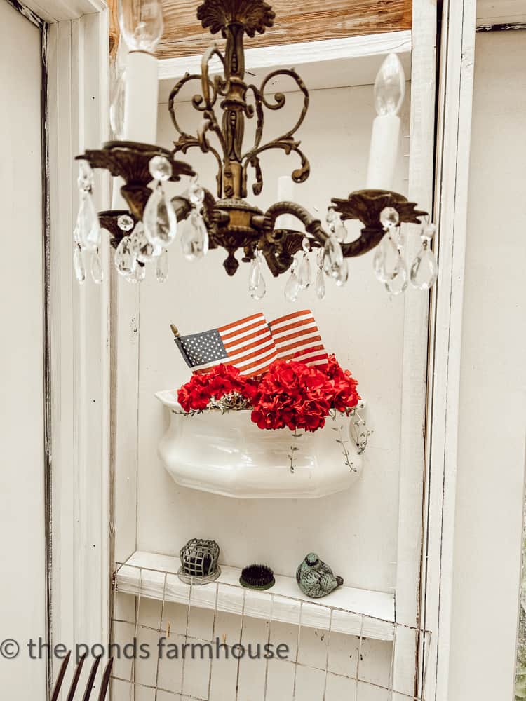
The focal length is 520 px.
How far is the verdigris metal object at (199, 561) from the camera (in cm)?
133.7
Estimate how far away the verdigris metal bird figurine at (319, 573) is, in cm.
126.1
